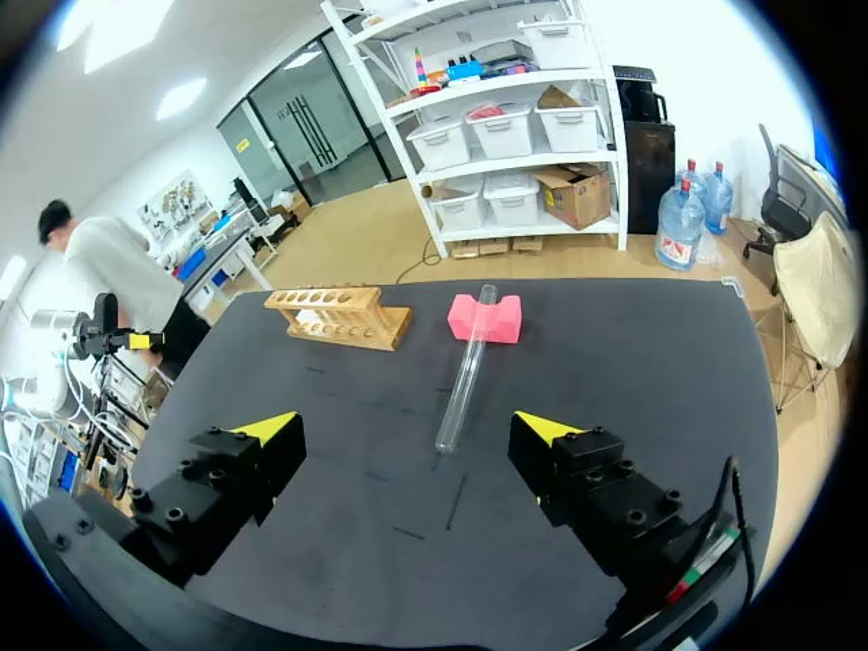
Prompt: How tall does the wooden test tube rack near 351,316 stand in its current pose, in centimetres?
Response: 8.7 centimetres

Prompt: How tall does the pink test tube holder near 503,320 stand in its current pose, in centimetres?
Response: 4.1 centimetres

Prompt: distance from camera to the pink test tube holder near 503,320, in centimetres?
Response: 30.3 centimetres

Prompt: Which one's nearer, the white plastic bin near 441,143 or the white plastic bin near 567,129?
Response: the white plastic bin near 567,129

